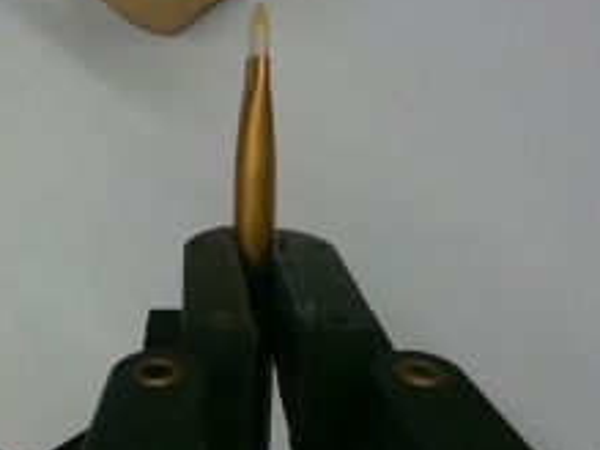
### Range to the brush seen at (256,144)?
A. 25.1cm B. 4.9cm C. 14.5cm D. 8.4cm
D

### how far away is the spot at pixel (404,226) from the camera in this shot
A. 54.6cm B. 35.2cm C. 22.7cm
C

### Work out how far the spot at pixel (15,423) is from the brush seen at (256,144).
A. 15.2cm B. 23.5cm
A

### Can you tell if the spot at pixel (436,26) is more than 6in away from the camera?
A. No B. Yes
B

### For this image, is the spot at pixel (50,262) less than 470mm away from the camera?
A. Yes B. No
A

